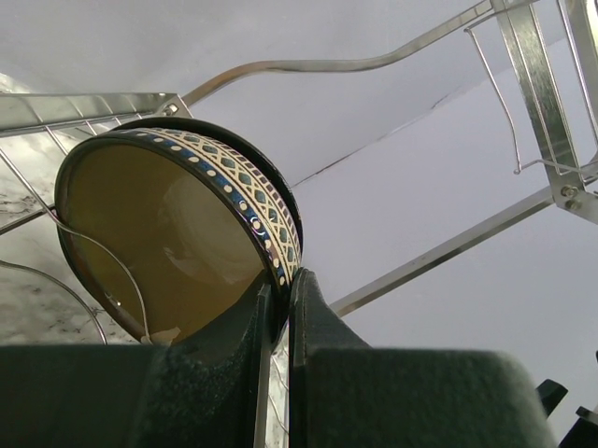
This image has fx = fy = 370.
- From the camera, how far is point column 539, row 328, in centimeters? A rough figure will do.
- About 66 cm
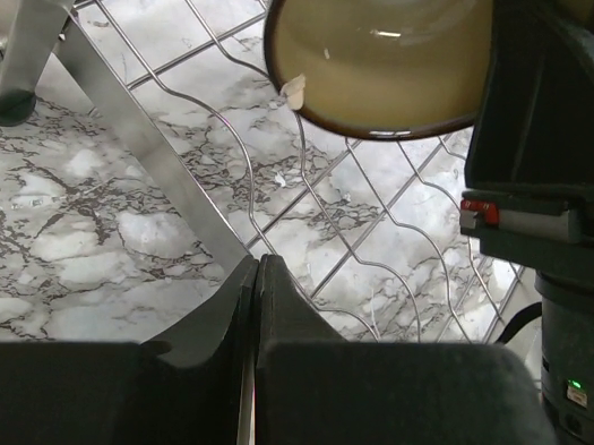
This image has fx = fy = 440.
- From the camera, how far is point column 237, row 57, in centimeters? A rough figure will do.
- About 26 cm
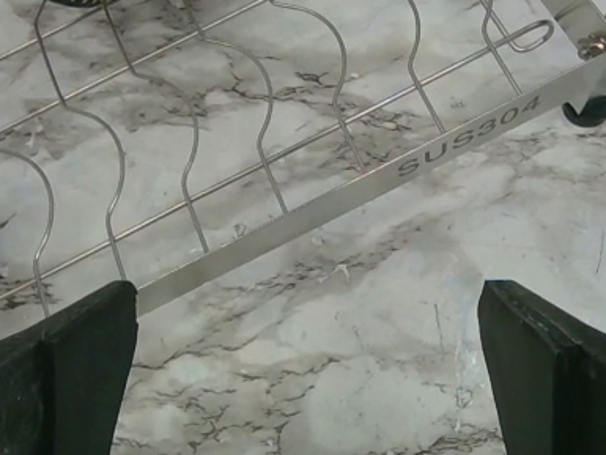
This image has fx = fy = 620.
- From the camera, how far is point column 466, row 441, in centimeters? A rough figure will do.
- About 27 cm
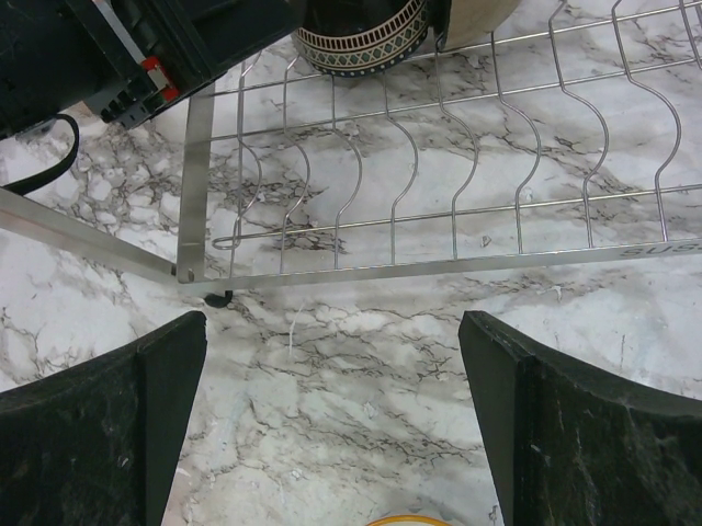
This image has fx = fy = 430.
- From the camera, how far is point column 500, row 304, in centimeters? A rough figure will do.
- About 30 cm
